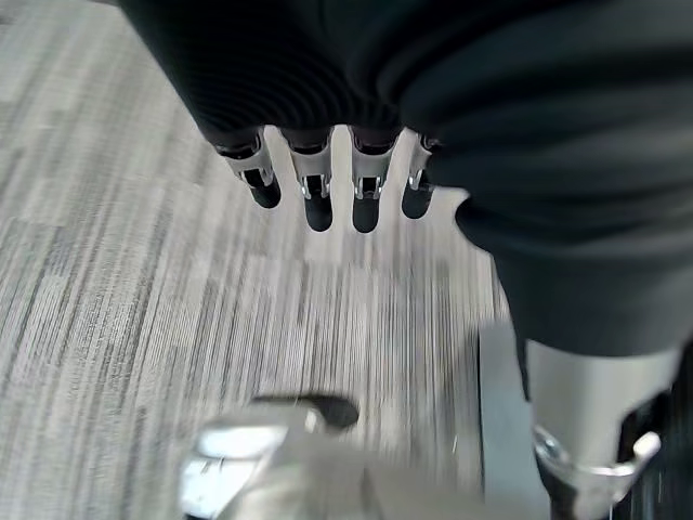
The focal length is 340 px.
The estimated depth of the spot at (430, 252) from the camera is 68.4 centimetres.
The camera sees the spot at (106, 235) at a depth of 56.6 centimetres.
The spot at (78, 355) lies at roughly 51.2 centimetres from the camera.
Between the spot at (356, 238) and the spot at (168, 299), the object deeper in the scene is the spot at (356, 238).
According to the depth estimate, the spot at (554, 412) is 7.3 centimetres from the camera.
